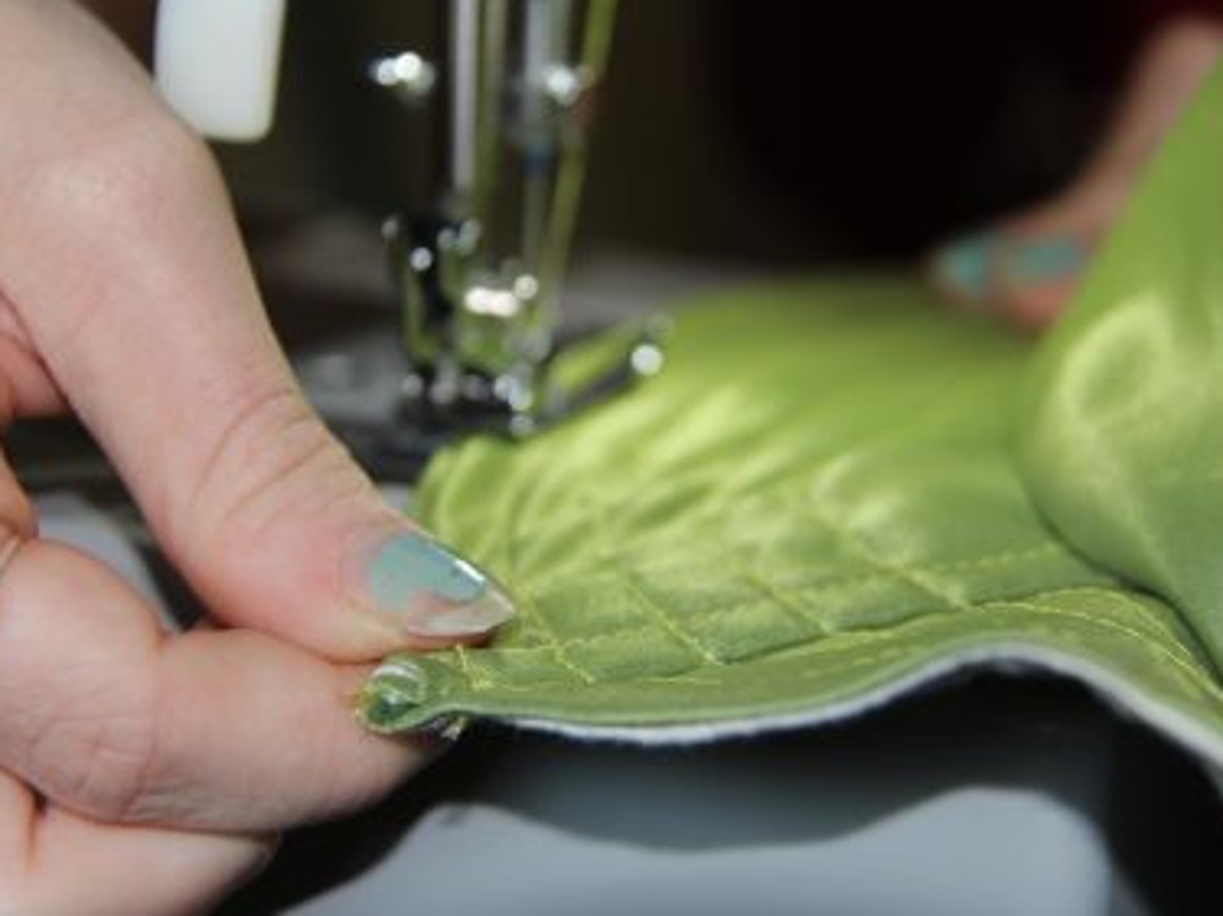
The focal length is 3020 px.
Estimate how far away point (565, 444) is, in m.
0.37
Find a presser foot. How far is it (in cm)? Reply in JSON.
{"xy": [497, 402], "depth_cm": 38.0}
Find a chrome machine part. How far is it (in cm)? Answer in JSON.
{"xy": [503, 171], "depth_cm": 38.8}
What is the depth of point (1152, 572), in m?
0.32
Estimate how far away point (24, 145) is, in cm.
30.8
